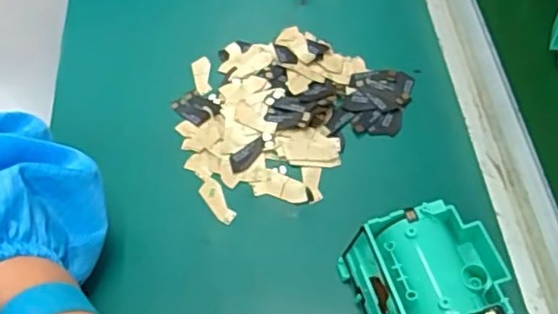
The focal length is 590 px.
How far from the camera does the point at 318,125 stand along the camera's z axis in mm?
413

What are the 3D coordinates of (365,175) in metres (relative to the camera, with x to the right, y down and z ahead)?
(0.058, 0.012, 0.396)

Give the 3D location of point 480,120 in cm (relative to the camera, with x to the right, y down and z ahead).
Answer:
(14.0, -2.6, 40.9)

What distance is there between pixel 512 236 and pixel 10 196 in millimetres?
288

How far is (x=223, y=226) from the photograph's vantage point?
388 millimetres

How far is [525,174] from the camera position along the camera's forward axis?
0.38 metres

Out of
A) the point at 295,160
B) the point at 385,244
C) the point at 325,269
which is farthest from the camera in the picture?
the point at 295,160

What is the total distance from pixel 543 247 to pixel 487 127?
0.09 meters

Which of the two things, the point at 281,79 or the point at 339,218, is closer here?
the point at 339,218

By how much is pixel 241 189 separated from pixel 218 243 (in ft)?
0.13

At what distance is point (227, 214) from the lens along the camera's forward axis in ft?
1.28

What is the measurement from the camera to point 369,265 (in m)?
0.34

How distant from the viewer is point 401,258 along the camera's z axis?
321 millimetres

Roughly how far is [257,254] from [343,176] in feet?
0.26

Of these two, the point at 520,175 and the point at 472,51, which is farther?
the point at 472,51

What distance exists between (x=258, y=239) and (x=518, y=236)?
0.529 ft

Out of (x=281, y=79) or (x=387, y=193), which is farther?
(x=281, y=79)

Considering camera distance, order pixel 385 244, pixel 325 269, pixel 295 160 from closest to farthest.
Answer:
pixel 385 244, pixel 325 269, pixel 295 160

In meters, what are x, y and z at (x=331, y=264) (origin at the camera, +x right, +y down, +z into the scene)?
(0.032, 0.066, 0.361)

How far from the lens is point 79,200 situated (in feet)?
1.15

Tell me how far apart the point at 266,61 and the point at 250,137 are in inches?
2.90

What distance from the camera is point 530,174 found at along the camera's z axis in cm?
37.9

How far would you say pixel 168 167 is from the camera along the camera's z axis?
0.42 metres
